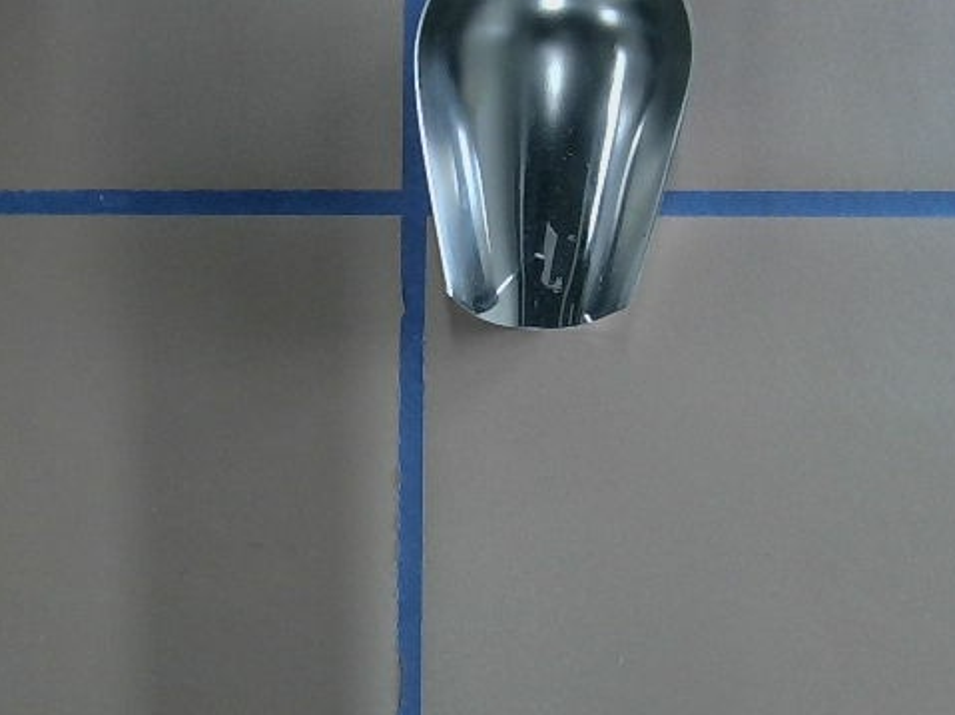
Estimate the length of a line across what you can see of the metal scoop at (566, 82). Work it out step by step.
True size ≈ 9.5 cm
Edges: (417, 82), (686, 82)
Size in the image = 686 − 417 = 269 px
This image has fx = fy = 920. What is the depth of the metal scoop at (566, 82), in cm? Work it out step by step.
Distance from the camera = focal length × true size ÷ size in the image = 920 × 9.5 ÷ 269 = 32.5 cm
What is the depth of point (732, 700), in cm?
36.5
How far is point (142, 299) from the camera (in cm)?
37.4
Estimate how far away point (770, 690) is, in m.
0.364
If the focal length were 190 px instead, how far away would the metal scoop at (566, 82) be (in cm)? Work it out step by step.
Distance from the camera = focal length × true size ÷ size in the image = 190 × 9.5 ÷ 269 = 6.7 cm
